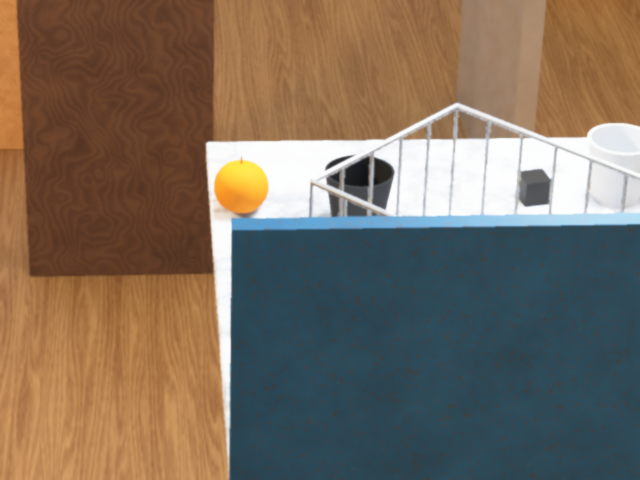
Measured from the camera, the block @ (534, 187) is 8.4 ft away.
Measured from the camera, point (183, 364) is 12.8 ft away.
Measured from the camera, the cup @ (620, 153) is 8.3 ft away.
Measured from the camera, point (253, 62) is 16.6 ft away.
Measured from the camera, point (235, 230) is 5.6 ft away.
